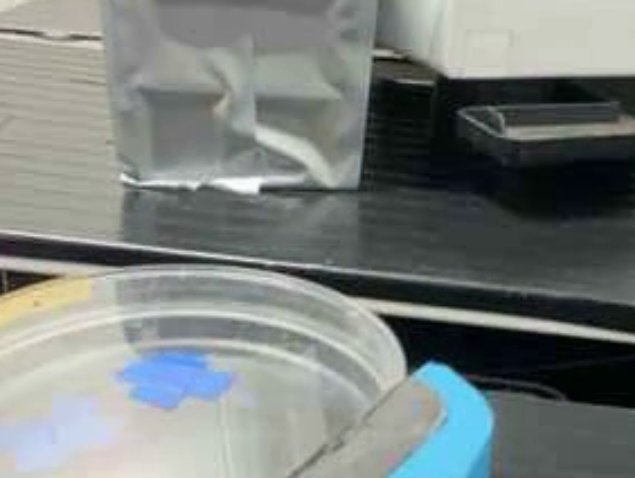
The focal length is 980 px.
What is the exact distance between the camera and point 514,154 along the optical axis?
0.337 m

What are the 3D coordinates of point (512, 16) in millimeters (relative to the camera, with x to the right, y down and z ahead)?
(71, -80, 356)

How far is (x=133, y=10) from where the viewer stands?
0.344m

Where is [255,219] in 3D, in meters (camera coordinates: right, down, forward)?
(-0.021, -0.006, 0.341)

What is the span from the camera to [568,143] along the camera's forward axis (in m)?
0.336

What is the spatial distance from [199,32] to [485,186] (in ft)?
0.389

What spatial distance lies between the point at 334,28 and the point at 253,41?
0.028m

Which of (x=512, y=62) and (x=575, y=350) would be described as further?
(x=512, y=62)

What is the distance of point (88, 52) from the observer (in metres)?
0.567

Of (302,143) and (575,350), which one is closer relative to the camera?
(575,350)

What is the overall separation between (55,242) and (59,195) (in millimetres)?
40

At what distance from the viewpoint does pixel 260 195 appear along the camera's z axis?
0.362 meters

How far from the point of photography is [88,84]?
19.88 inches

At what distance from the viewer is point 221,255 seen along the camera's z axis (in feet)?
1.020

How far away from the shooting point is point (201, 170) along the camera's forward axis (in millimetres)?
366

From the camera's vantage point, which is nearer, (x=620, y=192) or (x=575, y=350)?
(x=575, y=350)

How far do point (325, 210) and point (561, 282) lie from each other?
0.304 feet

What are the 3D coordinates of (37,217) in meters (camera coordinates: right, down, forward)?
(-0.092, -0.007, 0.339)

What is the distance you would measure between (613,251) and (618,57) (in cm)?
9.7

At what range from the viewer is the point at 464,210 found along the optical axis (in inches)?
13.76

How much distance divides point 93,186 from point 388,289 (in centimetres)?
12.8
